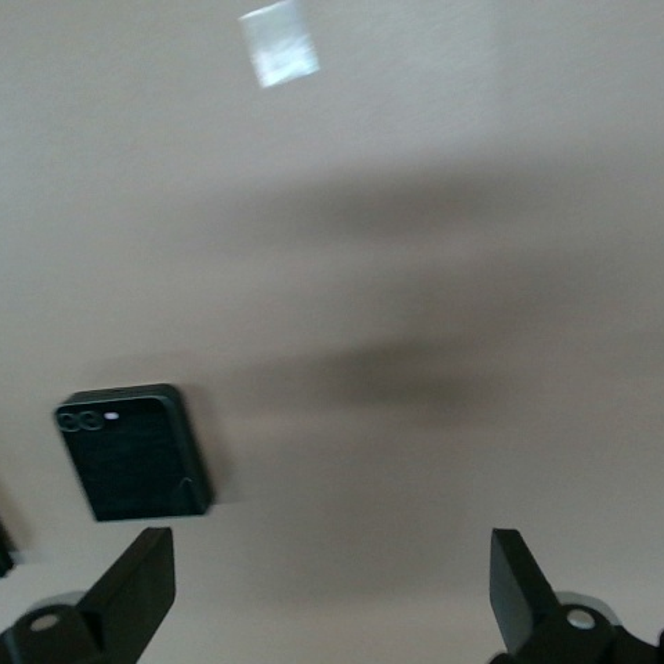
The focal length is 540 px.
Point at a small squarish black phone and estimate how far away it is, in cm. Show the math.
Pixel: (133, 453)
Edges: (112, 388), (156, 518)
Span in pixels = √((156 − 112)² + (518 − 388)²) = 137 px
Real span ≈ 8.4 cm
Depth = focal length × real span / span in pixels = 540 × 8.4 / 137 = 33.1 cm
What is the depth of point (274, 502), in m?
0.329
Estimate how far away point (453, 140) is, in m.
0.241
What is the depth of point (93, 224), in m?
0.270
